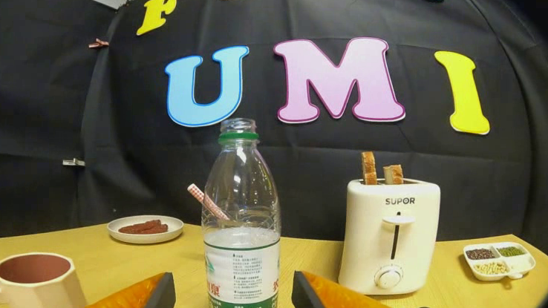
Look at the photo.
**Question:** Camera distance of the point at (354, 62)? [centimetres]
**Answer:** 62.3 cm

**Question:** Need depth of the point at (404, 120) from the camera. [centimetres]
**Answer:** 56.8 cm

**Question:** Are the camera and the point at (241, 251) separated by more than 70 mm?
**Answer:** Yep

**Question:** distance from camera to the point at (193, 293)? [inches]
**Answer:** 10.2 in

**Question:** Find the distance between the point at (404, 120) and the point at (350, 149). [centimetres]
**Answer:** 17.4 cm

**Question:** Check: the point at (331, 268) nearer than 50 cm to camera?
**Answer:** Yep

